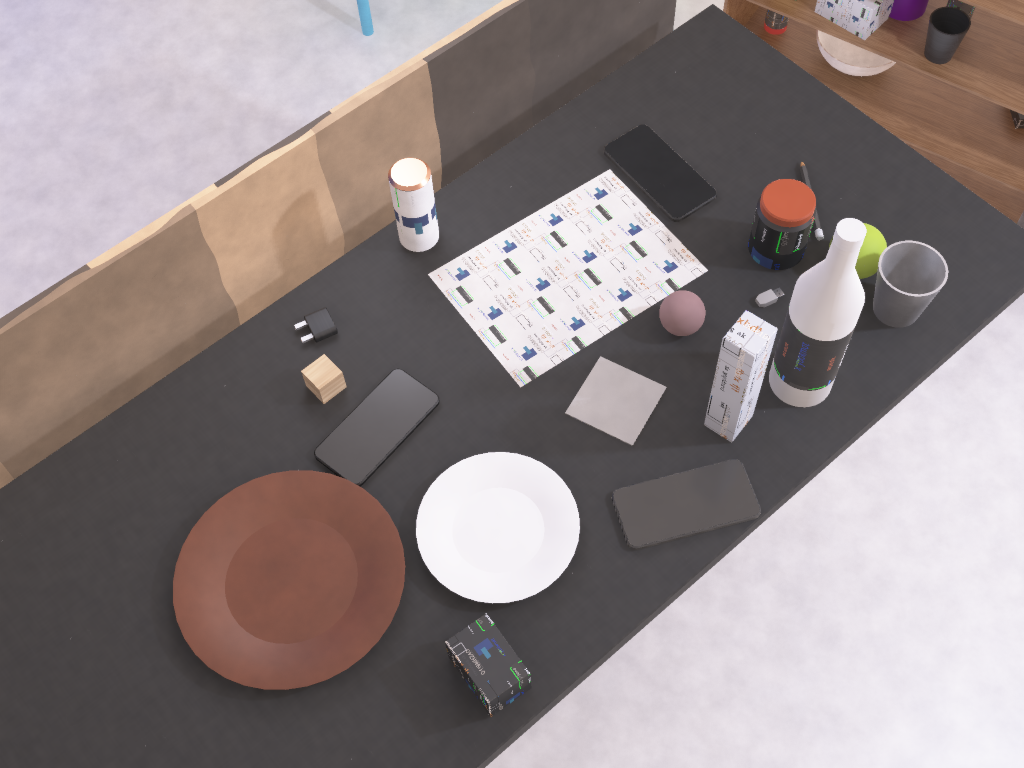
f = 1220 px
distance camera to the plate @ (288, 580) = 1.4 metres.
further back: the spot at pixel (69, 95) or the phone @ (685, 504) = The spot at pixel (69, 95).
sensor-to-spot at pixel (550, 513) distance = 1.4 metres.
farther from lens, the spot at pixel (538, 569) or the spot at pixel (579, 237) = The spot at pixel (579, 237).
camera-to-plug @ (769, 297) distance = 1.5 metres.
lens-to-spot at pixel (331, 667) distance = 1.3 metres.
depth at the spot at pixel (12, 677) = 1.3 metres.
